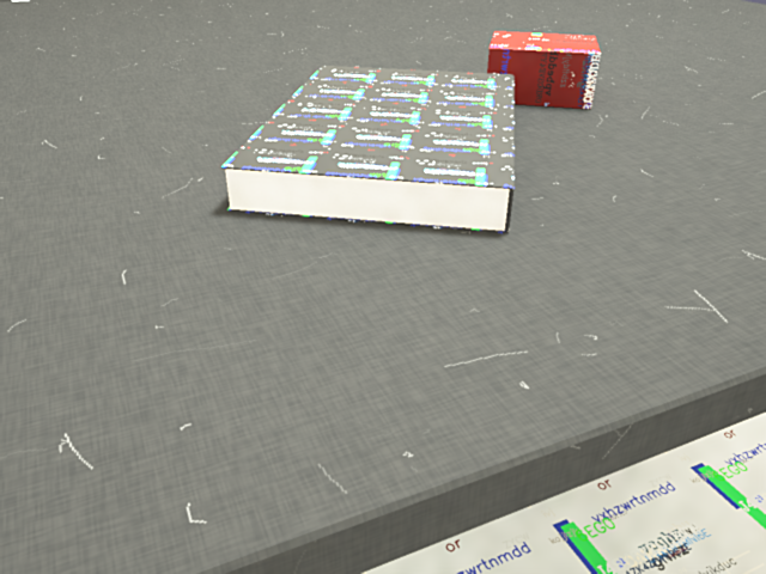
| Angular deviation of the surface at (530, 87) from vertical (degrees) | 0 |
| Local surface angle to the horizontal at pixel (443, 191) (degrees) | 89 |
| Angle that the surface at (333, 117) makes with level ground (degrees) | 0 |
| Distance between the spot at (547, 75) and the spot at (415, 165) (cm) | 25.0 |
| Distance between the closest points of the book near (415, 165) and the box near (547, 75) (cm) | 0.8 |
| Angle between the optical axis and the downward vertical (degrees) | 58 |
